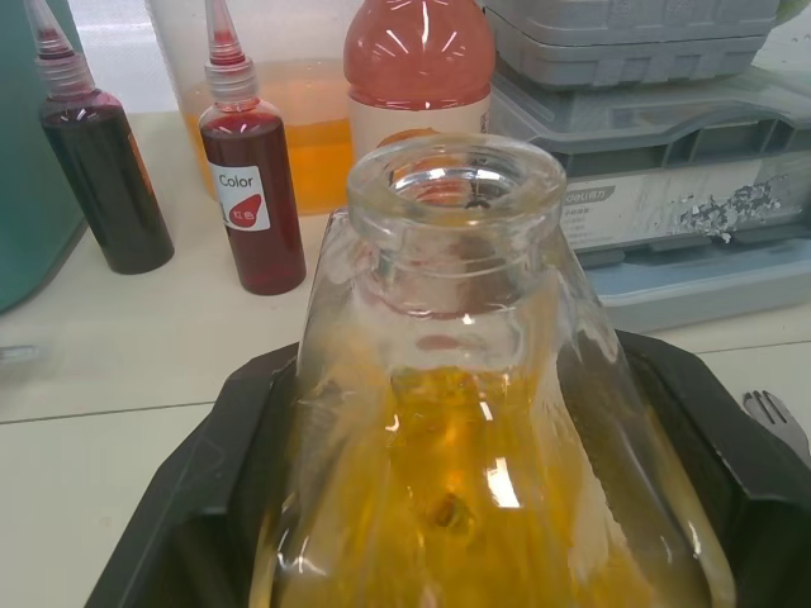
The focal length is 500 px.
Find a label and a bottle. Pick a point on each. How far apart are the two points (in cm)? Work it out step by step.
Label: at (241, 193), depth ≈ 24.3 cm
Bottle: at (241, 127), depth ≈ 22.9 cm
Offset in the image plane ≈ 2.8 cm
Depth offset = 24.3 - 22.9 = 1.4 cm
Straight-line distance = √(offset in the image plane² + depth offset²) = √(2.8² + 1.4²) = 3.1 cm
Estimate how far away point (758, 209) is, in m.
0.239
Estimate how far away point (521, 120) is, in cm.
21.6
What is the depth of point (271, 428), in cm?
6.8
